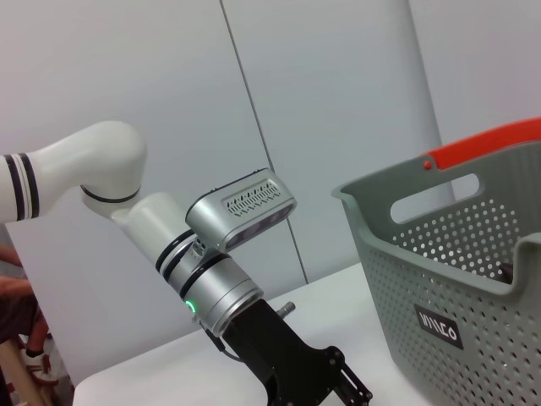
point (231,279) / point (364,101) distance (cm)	49.3
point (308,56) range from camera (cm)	81.0
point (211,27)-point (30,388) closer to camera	point (211,27)
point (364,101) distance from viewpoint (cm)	84.9
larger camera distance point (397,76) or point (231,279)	point (397,76)
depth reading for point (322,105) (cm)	83.0
